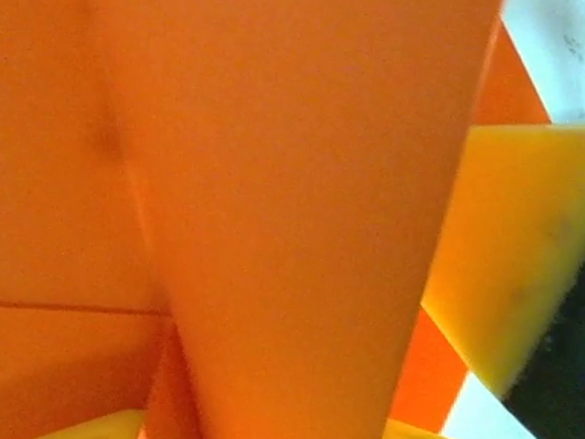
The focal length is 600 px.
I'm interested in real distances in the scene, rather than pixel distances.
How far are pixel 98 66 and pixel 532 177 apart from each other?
0.057 metres

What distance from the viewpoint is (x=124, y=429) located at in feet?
0.260

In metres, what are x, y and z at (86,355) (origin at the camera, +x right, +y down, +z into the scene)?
(-0.031, 0.020, 0.086)

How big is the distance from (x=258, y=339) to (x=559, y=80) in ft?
0.288

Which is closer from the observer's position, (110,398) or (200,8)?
(200,8)

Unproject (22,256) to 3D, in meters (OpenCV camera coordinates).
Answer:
(-0.038, 0.005, 0.080)

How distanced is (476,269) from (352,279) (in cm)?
2.2

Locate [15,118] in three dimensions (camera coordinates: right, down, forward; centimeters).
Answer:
(-3.7, -1.3, 7.7)

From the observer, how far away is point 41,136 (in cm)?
7.9

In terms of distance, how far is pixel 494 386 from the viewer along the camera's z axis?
75mm

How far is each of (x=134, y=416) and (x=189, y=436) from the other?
0.012 metres

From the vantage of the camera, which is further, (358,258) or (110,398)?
(110,398)

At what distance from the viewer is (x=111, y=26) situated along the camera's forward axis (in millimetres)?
76

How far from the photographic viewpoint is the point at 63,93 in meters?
0.079

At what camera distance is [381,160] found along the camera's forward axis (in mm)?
58

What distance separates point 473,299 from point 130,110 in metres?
0.051

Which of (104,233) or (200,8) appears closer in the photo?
(200,8)

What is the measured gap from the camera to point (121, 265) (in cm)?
8.7

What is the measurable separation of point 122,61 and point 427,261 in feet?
0.151

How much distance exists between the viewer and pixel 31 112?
78 mm

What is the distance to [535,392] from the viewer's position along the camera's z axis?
7.2cm
